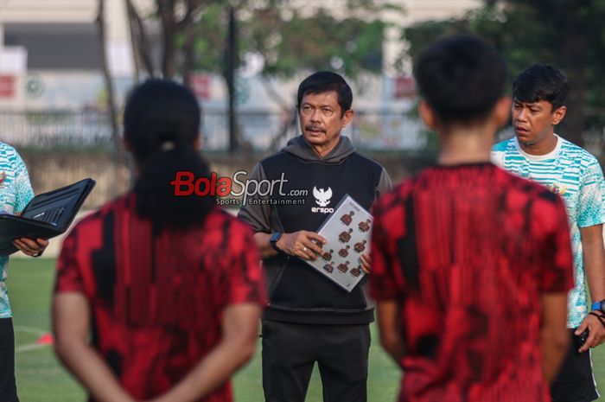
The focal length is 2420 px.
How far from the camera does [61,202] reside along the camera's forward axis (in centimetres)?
1170

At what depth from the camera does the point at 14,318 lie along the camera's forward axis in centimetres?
2662

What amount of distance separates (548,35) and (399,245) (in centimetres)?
4436

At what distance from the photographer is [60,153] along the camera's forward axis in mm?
55353

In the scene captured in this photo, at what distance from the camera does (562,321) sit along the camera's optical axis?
7497 mm

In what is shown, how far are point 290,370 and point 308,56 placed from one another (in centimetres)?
6652

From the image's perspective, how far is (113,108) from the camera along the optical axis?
57371 mm

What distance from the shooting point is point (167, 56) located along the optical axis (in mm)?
57992

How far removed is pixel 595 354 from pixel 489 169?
14.9 metres

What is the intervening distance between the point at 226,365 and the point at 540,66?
202 inches

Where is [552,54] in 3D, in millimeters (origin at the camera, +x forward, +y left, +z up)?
(52063, -5376, 3157)

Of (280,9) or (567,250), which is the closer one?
(567,250)

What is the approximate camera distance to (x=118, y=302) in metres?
7.38

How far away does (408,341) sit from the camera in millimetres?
7482

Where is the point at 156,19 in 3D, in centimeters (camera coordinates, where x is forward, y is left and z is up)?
(6811, 409, 510)

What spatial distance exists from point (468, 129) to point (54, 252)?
3449cm

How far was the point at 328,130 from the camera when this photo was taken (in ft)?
41.9

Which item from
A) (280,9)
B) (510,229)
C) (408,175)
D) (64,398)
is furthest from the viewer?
(280,9)

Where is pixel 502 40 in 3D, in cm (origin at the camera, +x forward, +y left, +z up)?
(5380, -444, 357)

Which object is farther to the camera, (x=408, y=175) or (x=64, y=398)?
(x=408, y=175)

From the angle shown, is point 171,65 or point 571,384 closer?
point 571,384

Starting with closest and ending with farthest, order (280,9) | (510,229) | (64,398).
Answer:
1. (510,229)
2. (64,398)
3. (280,9)

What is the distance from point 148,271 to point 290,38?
70.6 m
